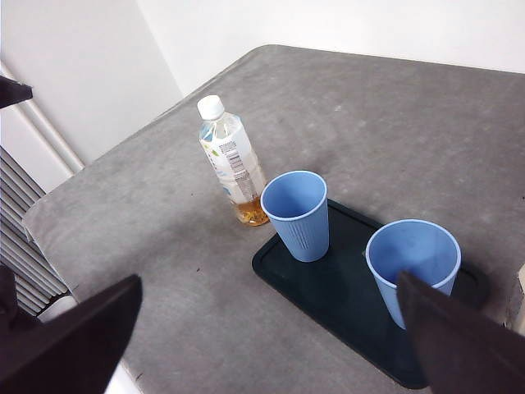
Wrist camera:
Input: Determine the axial distance between the fingertips and the pale bottle @ (231, 164). Measure in centimetres.
Output: 36.4
Input: Is the pale bottle @ (231, 164) left or right of the gripper, and by how much? Measure in centimetres.
Output: left by 4.9
